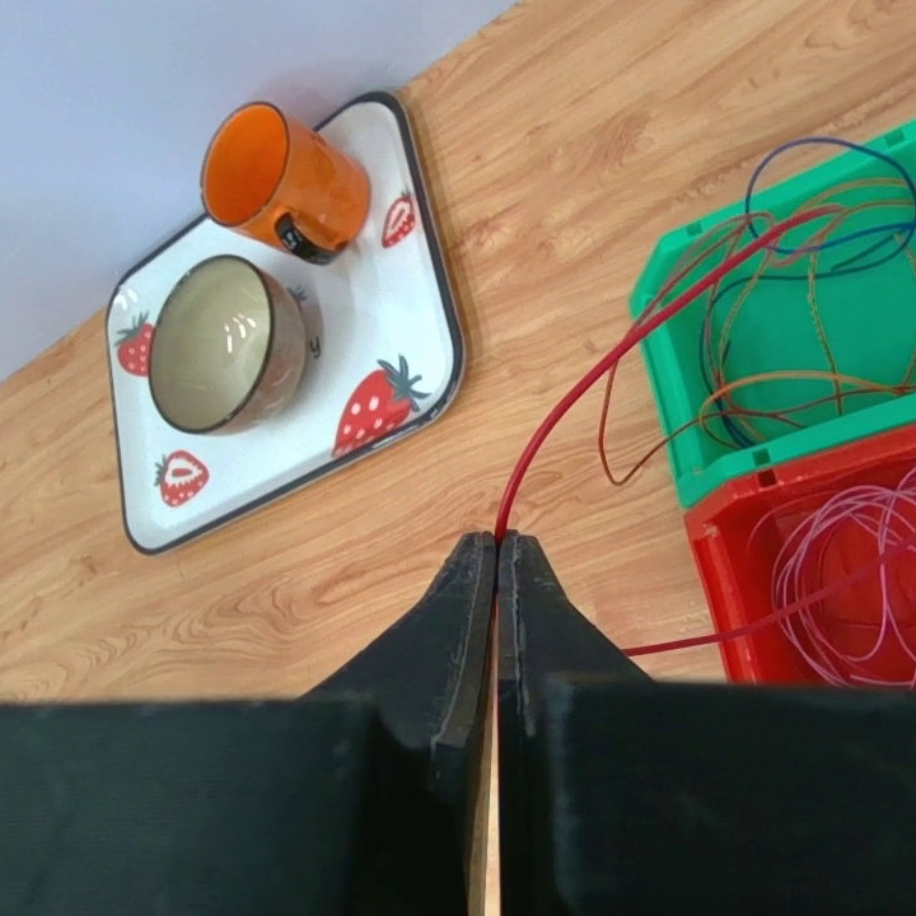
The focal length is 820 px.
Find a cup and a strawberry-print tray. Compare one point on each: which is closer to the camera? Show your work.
Cup: at (281, 182), depth ≈ 52.7 cm
Strawberry-print tray: at (378, 297), depth ≈ 58.5 cm
Depths: 52.7 < 58.5
Closer: cup
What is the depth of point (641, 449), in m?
0.463
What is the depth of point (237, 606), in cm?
62.0
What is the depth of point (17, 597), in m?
0.787
